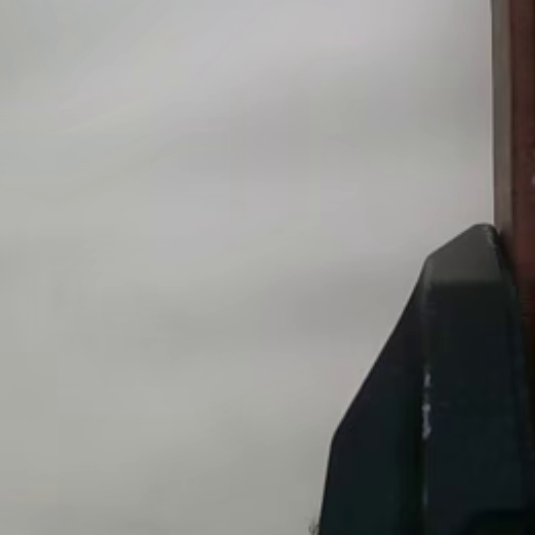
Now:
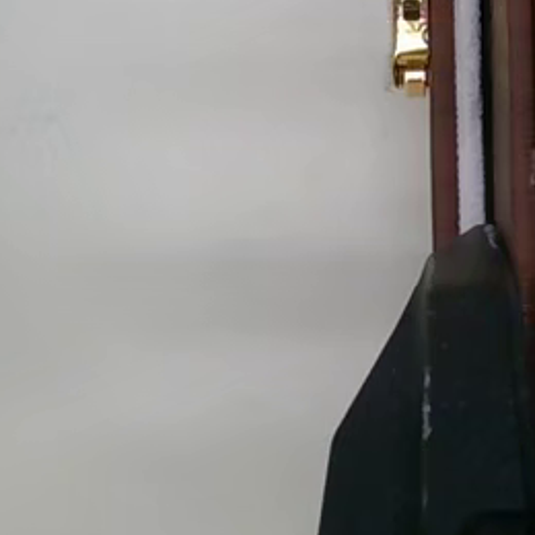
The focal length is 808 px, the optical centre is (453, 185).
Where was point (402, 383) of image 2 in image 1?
on the gripper
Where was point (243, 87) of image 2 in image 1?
out of view
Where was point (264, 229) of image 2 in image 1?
out of view
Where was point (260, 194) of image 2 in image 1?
out of view
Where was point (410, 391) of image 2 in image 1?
on the gripper
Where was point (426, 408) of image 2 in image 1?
on the gripper
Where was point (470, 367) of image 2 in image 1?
on the gripper
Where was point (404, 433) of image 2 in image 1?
on the gripper
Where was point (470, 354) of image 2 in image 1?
on the gripper
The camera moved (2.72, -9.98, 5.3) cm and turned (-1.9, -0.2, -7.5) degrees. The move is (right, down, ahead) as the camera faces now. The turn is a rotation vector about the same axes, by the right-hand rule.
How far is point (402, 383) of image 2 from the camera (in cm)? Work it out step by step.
In image 1: it moves with the camera, so can't triangulate
Depth by eye ≈ 7.0 cm
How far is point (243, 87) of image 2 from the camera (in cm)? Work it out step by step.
In image 1: out of view, so can't triangulate
Depth by eye ≈ 17.4 cm
